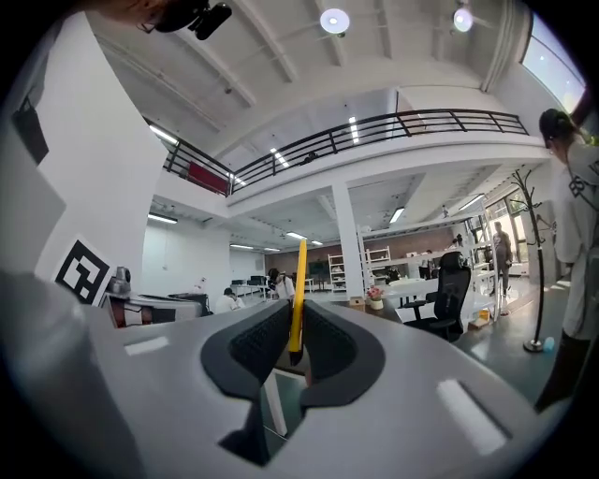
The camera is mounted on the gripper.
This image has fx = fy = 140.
* **estimated 3D distance, the surface at [417, 297] to the surface at [182, 250]:** 522 centimetres.
* **the surface at [188, 283] depth (from camera):** 277 centimetres.
* **depth at the surface at [378, 165]:** 162 centimetres.
* **the surface at [182, 250] distance from viewpoint:** 281 centimetres.
